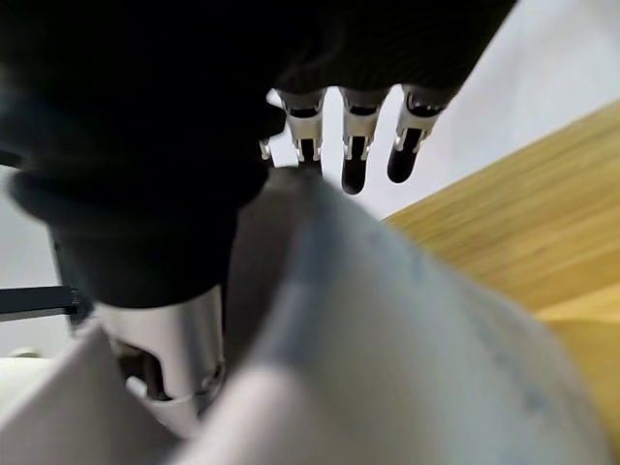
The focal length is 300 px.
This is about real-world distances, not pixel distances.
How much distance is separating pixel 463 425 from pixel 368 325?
0.112 ft

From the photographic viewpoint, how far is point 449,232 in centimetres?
17.7

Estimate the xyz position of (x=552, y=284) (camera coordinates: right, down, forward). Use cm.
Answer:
(13.0, 1.9, 15.4)

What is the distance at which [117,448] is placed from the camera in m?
0.083

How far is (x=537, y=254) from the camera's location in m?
0.159

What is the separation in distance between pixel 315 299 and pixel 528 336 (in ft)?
0.353

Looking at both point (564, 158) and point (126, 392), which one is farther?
point (564, 158)

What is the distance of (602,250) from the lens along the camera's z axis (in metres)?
0.148

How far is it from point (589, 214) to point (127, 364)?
0.209 m

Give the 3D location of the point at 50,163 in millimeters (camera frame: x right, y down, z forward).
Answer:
(-36, -12, 44)

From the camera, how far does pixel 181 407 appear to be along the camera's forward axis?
67 mm

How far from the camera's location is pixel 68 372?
8.4 cm

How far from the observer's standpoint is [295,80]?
0.236ft

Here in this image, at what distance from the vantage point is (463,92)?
23.2cm

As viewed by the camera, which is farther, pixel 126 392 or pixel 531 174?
pixel 531 174

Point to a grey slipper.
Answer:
(388, 328)

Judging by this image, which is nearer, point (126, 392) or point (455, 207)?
point (126, 392)
